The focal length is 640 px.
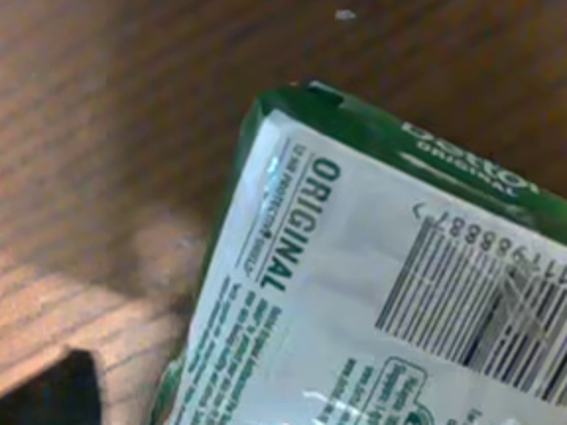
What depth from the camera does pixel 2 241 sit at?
0.395ft

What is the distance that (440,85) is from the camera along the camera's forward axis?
0.310ft

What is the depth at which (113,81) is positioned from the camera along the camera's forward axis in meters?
0.106

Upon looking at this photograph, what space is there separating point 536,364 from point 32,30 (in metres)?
0.091

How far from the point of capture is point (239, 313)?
7.7 cm

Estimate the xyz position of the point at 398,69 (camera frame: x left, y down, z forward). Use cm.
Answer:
(-1.8, -2.2, 9.5)

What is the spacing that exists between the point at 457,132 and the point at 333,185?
34mm

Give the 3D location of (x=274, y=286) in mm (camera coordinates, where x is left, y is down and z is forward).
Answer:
(1, 8, 75)

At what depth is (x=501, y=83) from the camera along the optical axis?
92 millimetres

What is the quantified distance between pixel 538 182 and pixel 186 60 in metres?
0.059

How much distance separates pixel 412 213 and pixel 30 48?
73 mm

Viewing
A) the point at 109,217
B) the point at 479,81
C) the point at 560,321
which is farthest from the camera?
the point at 109,217

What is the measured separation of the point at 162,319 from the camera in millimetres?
118

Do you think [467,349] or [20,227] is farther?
[20,227]

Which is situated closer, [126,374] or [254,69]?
[254,69]

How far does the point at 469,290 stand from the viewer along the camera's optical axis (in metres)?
0.071

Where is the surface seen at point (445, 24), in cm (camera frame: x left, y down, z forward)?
(-2.4, -2.8, 9.2)

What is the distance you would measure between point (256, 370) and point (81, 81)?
2.28 inches

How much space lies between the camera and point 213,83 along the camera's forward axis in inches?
4.04

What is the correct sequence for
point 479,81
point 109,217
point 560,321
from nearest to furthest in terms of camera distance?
point 560,321 → point 479,81 → point 109,217

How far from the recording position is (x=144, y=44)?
0.103m

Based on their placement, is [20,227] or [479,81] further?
[20,227]
